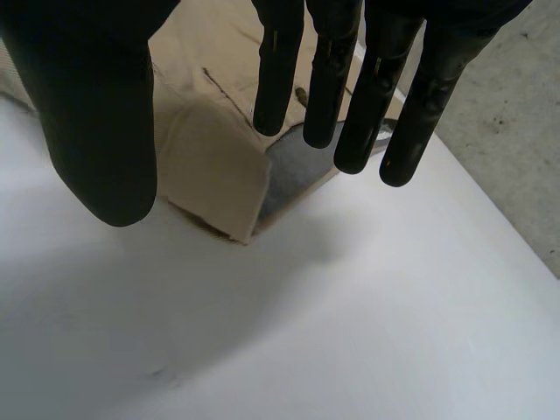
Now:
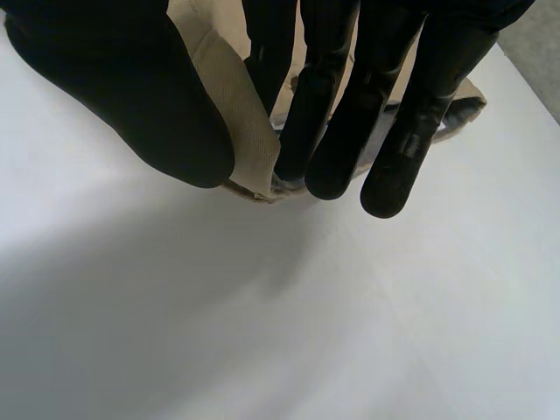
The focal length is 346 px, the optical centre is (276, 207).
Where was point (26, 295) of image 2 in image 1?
out of view
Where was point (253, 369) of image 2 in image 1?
out of view
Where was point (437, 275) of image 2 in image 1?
[314, 348]
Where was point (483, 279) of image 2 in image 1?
[400, 358]
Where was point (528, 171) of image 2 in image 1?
[454, 224]
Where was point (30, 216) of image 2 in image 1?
out of view
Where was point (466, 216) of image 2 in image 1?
[373, 261]
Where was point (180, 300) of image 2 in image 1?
out of view
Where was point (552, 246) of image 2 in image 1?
[493, 313]
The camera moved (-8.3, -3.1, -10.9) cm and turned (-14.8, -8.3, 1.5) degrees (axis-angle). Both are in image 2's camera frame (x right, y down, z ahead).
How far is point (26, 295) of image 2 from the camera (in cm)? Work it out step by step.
Same point in image 1: out of view, so can't triangulate
Estimated depth ≈ 14.0 cm
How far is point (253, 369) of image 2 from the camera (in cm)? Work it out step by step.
Same point in image 1: out of view, so can't triangulate
Estimated depth ≈ 16.9 cm
